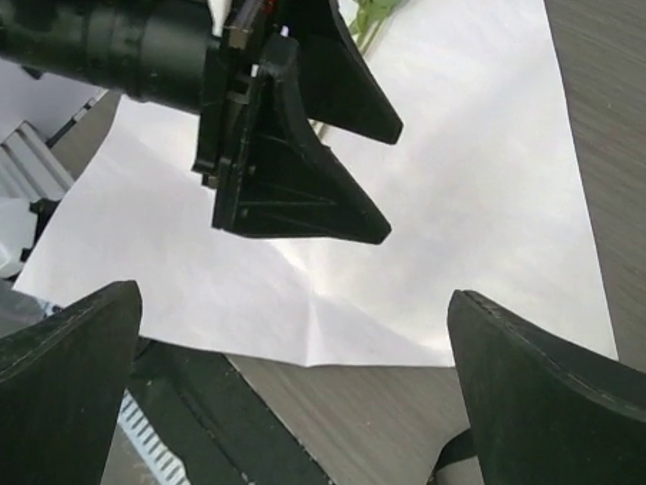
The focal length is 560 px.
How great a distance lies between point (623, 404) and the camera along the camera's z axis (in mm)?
74

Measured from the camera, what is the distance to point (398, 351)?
515mm

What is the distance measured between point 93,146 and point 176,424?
38.3 centimetres

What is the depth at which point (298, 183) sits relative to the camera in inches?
10.07

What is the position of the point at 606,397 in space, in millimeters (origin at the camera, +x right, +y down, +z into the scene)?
(39, 21, 78)

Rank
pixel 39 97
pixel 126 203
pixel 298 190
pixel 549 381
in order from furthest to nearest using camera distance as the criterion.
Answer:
pixel 39 97, pixel 126 203, pixel 298 190, pixel 549 381

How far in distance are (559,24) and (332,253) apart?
336mm

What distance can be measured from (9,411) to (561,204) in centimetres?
51.7

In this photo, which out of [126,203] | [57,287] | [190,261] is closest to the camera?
[57,287]

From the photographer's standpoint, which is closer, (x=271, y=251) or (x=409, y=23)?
(x=271, y=251)

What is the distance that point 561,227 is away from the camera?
0.51 meters

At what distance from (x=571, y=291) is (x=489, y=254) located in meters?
0.07

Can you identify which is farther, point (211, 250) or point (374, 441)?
point (211, 250)

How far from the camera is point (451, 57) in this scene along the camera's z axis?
1.995 ft

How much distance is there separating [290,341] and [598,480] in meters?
0.48

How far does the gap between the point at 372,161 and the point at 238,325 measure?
220 millimetres

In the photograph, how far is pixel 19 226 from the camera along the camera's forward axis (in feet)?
1.58

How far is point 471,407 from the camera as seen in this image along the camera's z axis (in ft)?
0.44

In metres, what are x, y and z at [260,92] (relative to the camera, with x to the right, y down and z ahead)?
(-0.024, -0.056, 0.206)

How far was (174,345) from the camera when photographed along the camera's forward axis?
58.1cm

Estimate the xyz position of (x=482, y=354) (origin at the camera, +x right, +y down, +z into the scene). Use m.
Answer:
(0.035, 0.025, 0.124)

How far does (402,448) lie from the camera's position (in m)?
0.49

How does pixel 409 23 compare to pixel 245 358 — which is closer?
pixel 245 358
